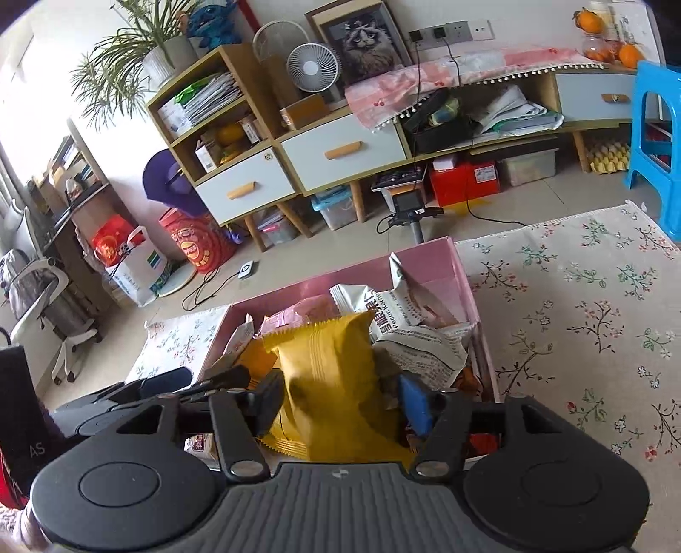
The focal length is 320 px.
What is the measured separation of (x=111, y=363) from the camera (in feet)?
4.119

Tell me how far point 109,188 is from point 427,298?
1.939 m

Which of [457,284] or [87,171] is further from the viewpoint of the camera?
[87,171]

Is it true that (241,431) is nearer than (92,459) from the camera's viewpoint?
No

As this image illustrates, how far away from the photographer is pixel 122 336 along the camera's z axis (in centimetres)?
139.6

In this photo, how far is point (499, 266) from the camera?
28.1cm

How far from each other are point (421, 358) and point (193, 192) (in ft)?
4.142

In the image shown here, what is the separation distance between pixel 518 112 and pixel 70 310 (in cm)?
268.9

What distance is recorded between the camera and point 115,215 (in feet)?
4.389

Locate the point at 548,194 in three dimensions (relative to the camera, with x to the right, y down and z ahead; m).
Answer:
(0.663, -0.344, 0.820)

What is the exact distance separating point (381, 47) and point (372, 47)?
3.1 cm

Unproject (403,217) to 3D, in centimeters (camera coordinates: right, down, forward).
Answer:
(16.9, -23.0, 84.2)

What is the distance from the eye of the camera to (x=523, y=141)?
76.9 cm

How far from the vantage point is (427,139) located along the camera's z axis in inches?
32.97

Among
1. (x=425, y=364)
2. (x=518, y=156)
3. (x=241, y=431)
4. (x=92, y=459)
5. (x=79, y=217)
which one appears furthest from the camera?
(x=79, y=217)

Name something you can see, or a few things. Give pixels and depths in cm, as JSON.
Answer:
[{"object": "yellow snack bag", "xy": [332, 383], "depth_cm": 12.7}]

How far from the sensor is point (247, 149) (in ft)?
3.374

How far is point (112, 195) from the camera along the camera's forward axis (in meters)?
1.419
